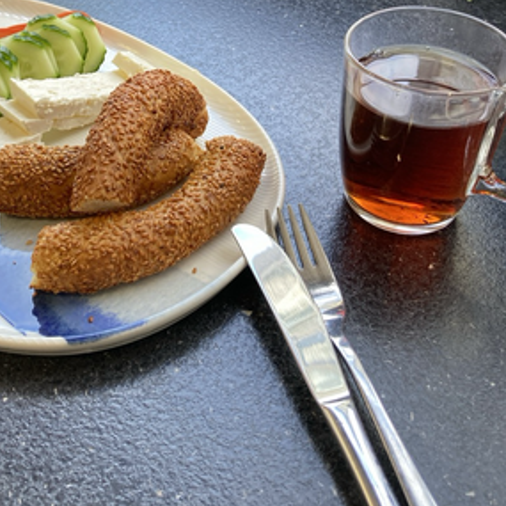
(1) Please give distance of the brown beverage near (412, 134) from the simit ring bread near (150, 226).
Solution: 122 millimetres
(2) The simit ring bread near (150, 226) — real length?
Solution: 116 millimetres
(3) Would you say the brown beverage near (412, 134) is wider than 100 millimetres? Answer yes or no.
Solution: No
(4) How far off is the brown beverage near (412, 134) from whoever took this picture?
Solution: 549 millimetres
